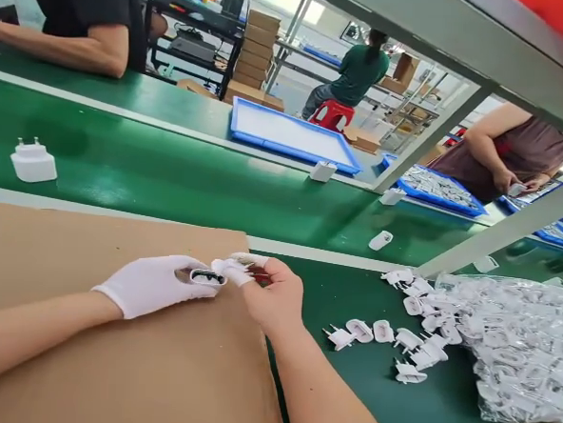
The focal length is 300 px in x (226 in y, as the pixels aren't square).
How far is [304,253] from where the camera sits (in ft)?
1.737

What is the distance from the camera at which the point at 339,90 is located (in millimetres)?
3201

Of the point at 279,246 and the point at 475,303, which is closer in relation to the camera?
the point at 279,246

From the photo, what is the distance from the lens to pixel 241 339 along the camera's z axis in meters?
0.348

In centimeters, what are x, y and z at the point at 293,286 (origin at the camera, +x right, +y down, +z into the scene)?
(1.3, 11.5, 32.9)

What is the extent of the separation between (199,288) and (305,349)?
0.530 ft

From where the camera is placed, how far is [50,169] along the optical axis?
0.472 metres

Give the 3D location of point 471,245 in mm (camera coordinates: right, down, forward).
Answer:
(383, 91, 590)

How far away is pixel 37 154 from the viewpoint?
1.475 ft

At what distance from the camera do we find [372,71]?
2.999 m

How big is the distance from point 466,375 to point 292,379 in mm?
358

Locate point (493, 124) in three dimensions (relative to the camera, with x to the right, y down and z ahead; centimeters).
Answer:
(83.6, -44.0, 128.0)

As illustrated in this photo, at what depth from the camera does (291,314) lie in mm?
308

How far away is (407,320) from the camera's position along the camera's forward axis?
1.636 ft

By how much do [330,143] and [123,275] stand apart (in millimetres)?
970

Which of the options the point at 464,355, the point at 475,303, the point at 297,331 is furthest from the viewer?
the point at 475,303

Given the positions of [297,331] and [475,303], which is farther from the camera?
[475,303]

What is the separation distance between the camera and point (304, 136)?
111.3cm

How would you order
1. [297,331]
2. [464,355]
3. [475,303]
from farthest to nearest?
[475,303] → [464,355] → [297,331]

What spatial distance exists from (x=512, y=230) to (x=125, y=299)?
2.046ft

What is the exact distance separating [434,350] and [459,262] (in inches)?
10.48

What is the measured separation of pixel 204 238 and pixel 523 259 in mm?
2015
